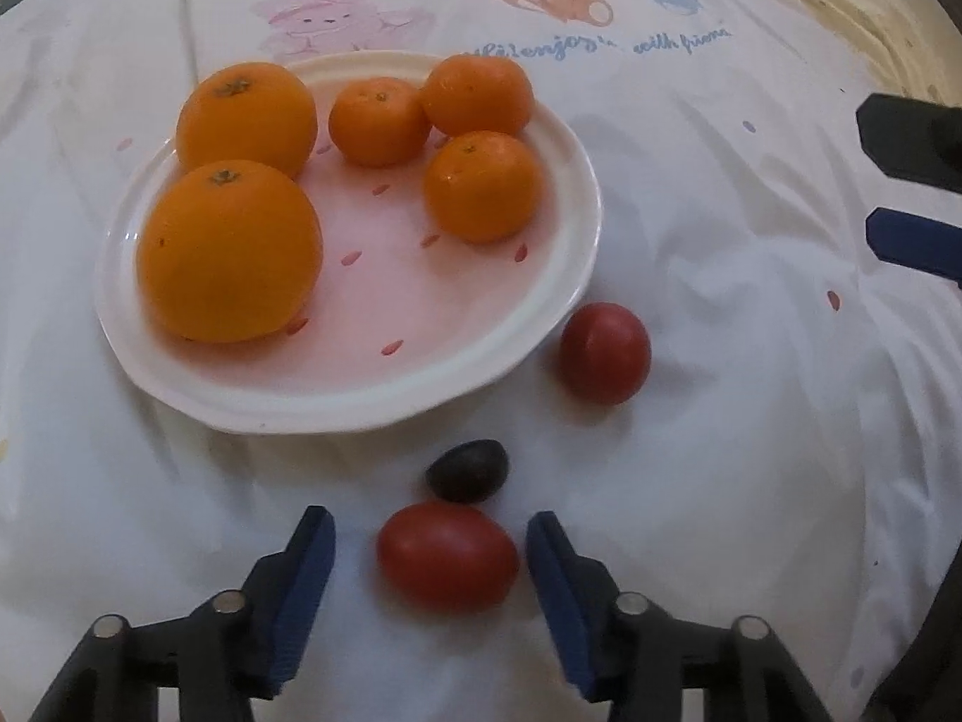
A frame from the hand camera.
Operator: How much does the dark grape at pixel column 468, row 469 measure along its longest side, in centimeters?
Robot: I'd say 2.5 cm.
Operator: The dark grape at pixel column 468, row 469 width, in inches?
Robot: roughly 0.7 in
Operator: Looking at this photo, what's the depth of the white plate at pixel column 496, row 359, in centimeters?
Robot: I'd estimate 11.7 cm.
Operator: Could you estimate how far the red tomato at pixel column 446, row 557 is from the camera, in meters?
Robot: Somewhere near 0.107 m.
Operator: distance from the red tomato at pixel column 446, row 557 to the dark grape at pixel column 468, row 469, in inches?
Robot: 1.0 in
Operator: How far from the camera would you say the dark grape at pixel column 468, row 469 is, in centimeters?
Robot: Around 12.1 cm.
